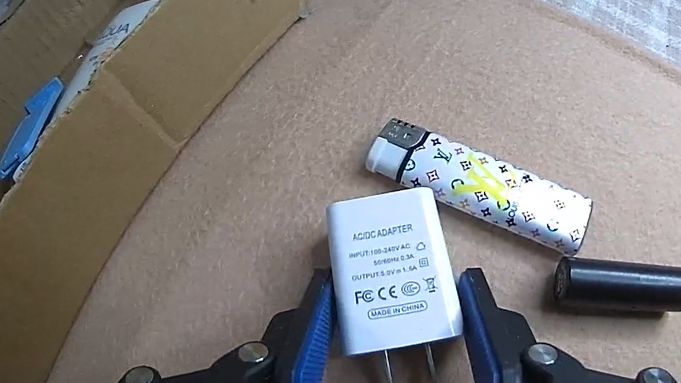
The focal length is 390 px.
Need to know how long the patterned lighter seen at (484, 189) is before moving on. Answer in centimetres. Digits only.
8.2
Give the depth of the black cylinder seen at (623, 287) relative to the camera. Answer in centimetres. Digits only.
10.9
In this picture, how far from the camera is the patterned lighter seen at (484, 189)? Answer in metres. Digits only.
0.130
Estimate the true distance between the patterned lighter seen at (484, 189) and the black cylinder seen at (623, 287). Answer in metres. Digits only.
0.059
